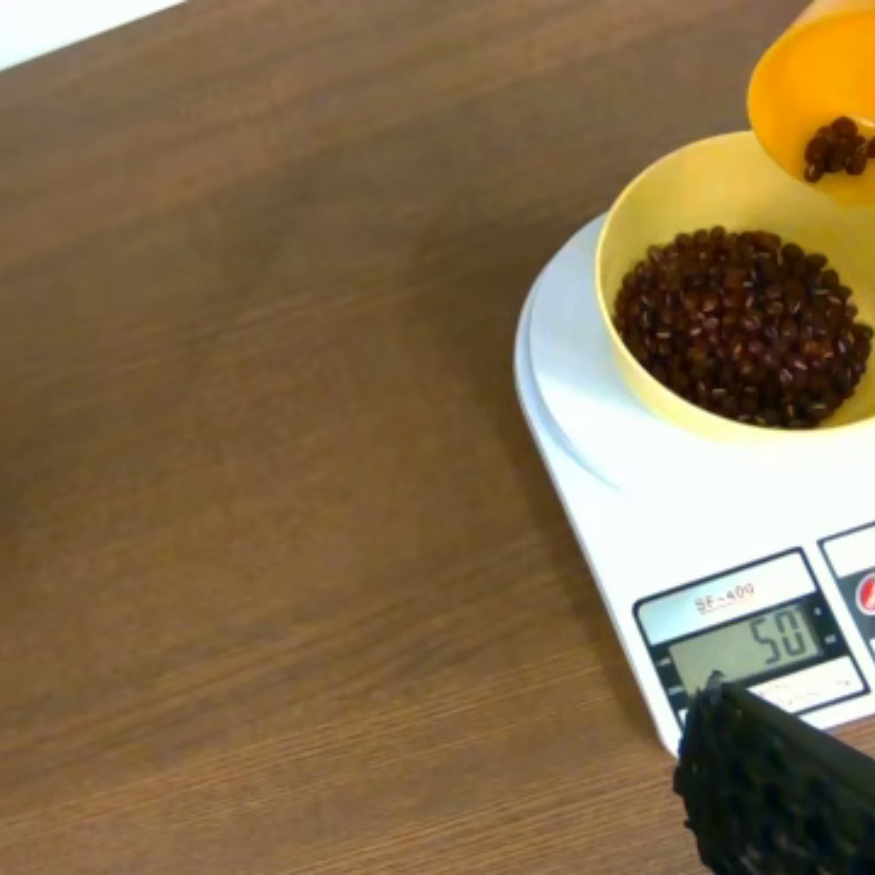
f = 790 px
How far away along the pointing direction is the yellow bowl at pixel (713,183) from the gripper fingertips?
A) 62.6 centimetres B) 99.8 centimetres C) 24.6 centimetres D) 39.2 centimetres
C)

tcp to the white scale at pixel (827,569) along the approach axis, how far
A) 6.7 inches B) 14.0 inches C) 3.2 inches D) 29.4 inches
A)

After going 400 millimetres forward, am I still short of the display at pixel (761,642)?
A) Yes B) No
B)

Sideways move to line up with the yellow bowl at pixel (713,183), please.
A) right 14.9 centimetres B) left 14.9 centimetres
A)

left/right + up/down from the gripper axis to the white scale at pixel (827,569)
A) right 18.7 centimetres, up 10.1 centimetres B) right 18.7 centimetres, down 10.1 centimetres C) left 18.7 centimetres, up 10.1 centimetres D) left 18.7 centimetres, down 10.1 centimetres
B)

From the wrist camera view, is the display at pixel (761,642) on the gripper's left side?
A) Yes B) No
B)

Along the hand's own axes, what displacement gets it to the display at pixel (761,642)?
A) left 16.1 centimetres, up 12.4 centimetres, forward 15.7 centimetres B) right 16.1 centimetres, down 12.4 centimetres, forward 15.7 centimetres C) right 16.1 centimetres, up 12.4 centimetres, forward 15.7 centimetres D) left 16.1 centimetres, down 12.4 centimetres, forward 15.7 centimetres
B)

